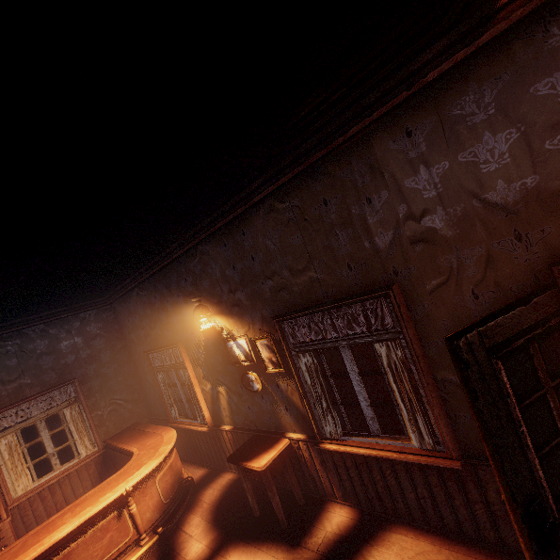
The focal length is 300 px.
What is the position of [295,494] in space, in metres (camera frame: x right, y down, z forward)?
(0.19, 2.83, 3.93)

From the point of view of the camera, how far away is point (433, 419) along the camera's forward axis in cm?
269

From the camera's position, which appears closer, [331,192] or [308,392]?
[331,192]

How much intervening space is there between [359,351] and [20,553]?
7.99 metres

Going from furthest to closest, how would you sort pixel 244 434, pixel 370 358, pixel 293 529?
pixel 370 358 > pixel 244 434 > pixel 293 529

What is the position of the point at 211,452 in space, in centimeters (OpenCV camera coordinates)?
(-129, 321, 555)

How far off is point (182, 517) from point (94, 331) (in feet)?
14.1

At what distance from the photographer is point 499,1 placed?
1813mm

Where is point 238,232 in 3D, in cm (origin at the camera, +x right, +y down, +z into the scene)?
(-52, -60, 378)

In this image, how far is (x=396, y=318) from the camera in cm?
267

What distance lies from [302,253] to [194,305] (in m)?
2.37

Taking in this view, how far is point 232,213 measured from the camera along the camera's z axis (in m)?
3.70

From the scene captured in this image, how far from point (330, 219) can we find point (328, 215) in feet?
0.16

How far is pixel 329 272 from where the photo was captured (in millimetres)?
3076

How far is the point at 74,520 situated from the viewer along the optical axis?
3589 mm

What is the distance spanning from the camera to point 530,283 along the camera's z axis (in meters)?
2.09

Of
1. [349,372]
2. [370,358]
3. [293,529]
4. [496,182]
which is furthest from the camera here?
[370,358]

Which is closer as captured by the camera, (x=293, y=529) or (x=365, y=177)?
(x=365, y=177)

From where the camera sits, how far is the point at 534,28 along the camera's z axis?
5.95 feet

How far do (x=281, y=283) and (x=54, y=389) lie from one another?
557cm

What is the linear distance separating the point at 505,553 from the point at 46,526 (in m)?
5.07

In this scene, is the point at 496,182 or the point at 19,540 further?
the point at 19,540

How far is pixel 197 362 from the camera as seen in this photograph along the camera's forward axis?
17.0ft
